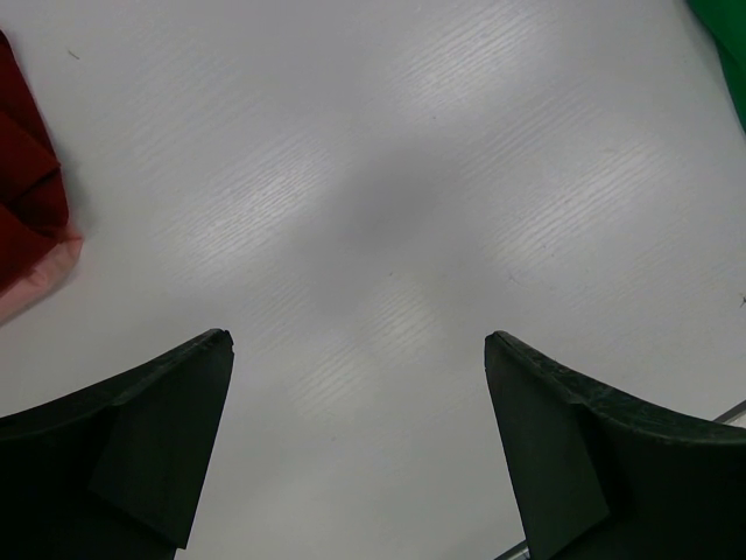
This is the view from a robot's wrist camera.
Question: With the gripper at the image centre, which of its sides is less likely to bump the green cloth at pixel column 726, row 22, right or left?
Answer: Left.

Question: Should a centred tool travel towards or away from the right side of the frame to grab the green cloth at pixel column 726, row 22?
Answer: Towards.

